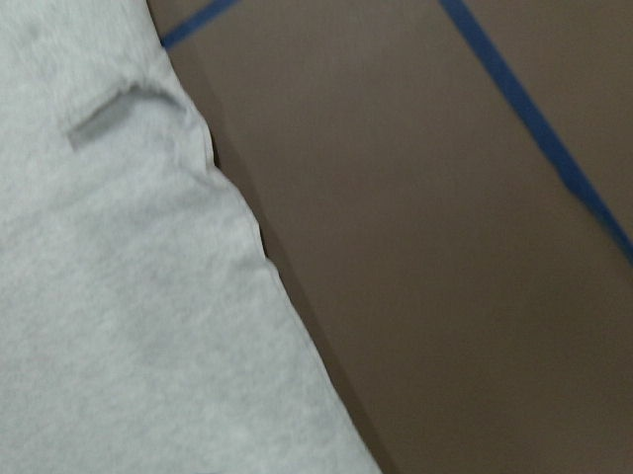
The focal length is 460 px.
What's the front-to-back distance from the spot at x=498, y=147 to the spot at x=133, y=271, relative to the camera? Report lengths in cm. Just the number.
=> 3.9
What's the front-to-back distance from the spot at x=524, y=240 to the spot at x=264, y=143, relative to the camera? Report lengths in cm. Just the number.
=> 3.4
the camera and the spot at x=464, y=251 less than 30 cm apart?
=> yes
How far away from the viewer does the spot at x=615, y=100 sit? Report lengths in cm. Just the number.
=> 21.2
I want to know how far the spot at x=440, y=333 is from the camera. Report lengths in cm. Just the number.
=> 22.1
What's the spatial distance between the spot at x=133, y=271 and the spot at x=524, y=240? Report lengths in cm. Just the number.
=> 20.8
